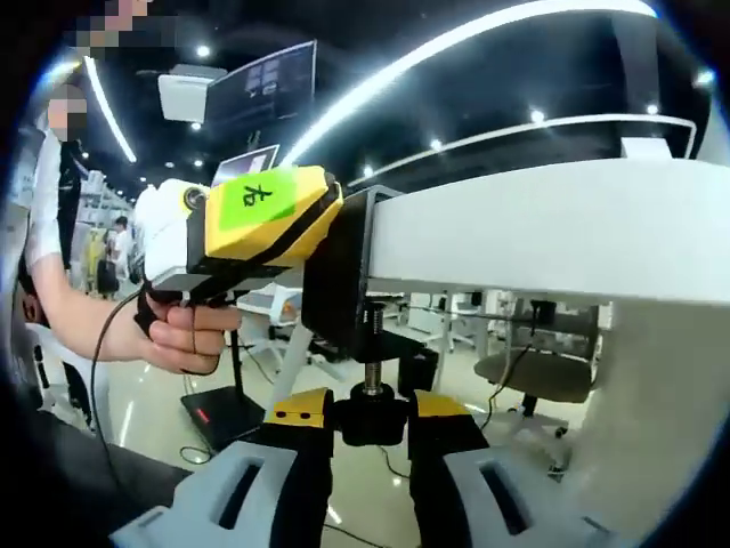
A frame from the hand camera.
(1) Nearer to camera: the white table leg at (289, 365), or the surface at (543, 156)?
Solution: white table leg at (289, 365)
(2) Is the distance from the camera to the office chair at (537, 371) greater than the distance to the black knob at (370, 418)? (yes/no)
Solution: yes
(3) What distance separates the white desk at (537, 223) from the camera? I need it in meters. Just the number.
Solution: 0.038
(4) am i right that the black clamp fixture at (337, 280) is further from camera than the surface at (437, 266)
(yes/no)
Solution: yes
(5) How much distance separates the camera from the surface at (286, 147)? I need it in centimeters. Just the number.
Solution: 330.7
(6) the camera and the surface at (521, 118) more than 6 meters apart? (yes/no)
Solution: no
